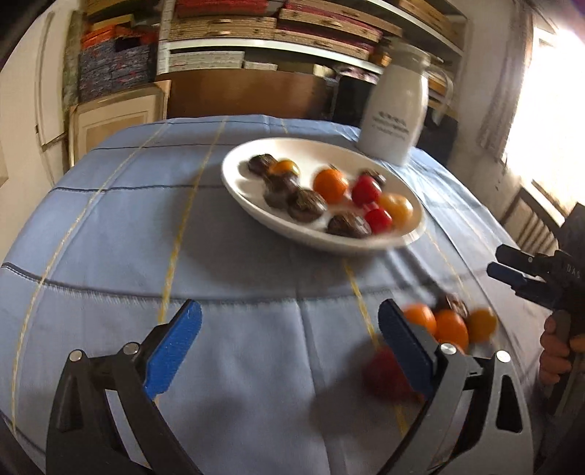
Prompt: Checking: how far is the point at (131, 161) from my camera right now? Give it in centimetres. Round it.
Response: 30

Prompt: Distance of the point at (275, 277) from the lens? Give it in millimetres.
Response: 185

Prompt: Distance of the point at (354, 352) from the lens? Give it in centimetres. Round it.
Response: 14

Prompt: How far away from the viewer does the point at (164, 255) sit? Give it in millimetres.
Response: 181

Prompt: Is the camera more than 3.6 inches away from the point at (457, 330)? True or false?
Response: true

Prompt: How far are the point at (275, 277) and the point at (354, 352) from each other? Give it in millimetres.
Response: 88

